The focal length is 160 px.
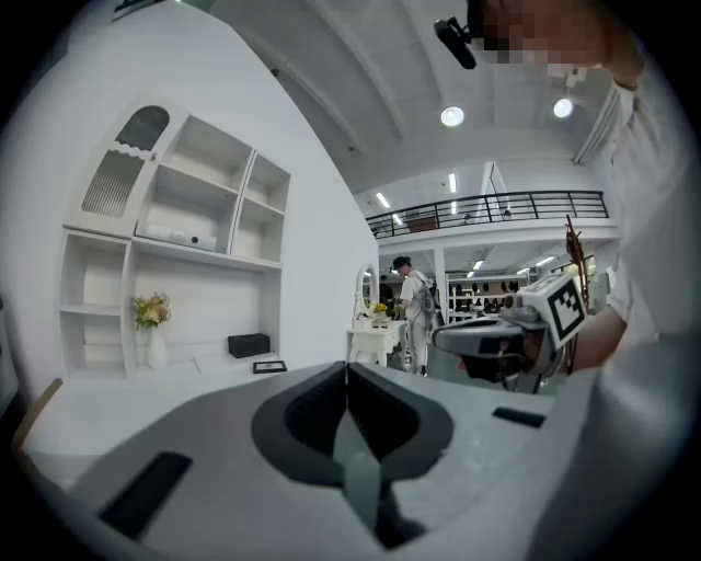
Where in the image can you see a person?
(417,302)

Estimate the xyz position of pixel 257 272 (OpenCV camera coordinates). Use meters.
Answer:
(-0.597, -0.047, 0.989)

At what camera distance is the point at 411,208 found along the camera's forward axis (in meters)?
4.347

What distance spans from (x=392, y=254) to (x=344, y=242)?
117.08 inches

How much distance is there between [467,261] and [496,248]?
40.20 inches

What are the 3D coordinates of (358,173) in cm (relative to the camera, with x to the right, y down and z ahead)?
(27.3, -337.3, 472.9)

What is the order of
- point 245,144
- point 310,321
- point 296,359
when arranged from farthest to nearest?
1. point 310,321
2. point 296,359
3. point 245,144

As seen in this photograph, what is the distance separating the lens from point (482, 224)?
3.310 meters

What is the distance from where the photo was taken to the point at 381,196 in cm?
512.8

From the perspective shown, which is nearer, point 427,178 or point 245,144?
point 245,144

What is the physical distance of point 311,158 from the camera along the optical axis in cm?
140.7

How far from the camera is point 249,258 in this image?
71.6 centimetres

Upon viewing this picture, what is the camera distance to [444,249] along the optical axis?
12.457 ft

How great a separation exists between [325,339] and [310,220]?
3.448ft

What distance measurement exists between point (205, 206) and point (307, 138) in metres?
1.280

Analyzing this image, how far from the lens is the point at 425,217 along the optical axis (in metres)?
4.143

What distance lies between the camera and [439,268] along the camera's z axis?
146.53 inches

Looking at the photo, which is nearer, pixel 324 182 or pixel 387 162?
pixel 324 182
